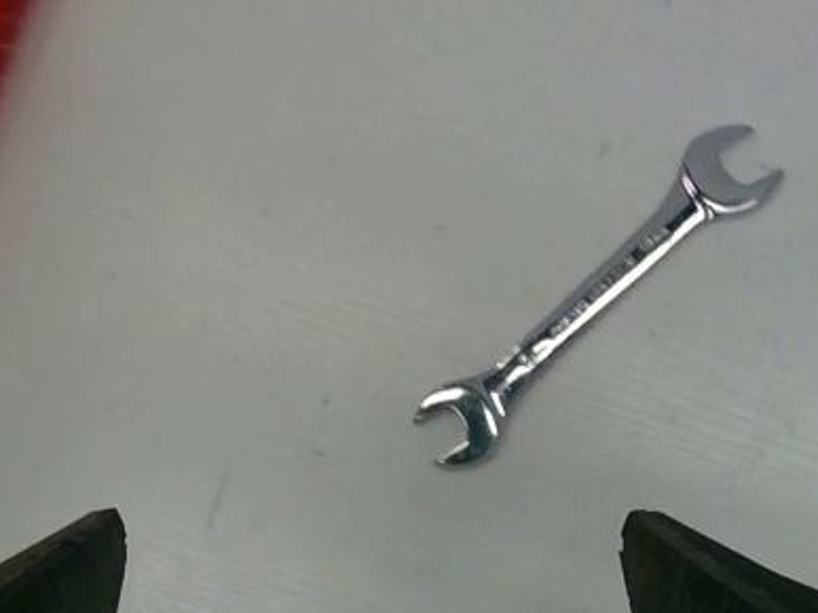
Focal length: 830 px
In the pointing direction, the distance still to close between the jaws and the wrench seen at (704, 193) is 18.6 centimeters.
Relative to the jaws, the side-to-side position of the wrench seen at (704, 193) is 12.7 centimeters to the right.
